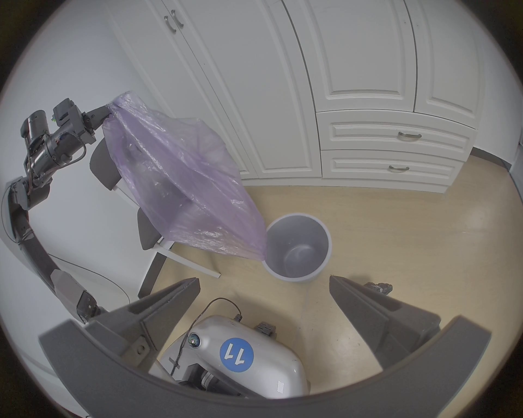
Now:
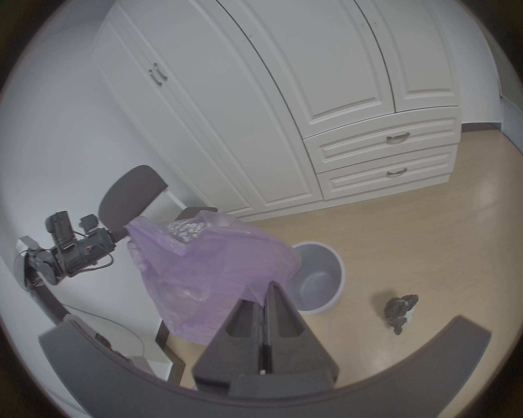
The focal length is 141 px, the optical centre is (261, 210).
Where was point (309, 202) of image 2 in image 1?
[307, 177]
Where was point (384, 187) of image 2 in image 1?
[383, 179]
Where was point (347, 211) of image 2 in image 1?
[342, 193]
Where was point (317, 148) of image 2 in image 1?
[328, 125]
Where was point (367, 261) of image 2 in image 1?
[351, 244]
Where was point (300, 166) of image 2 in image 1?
[306, 139]
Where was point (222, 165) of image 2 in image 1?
[226, 122]
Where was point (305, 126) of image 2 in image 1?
[321, 100]
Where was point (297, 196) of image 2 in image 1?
[296, 168]
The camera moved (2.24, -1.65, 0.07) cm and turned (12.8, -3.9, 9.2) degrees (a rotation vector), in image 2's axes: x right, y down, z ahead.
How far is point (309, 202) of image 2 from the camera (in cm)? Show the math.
Match in image 1: (307, 177)
Lens distortion: small
Corrected for the turn = (307, 177) rotated by (-12.8, 3.9, -9.2) degrees = (313, 201)
Parallax in x = 313 − 309 = 4 px, too small to triangulate
Estimated depth ≈ 80.2 cm
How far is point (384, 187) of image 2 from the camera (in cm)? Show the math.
Match in image 1: (383, 179)
Lens distortion: too large to triangulate
Estimated depth ≈ 58.4 cm
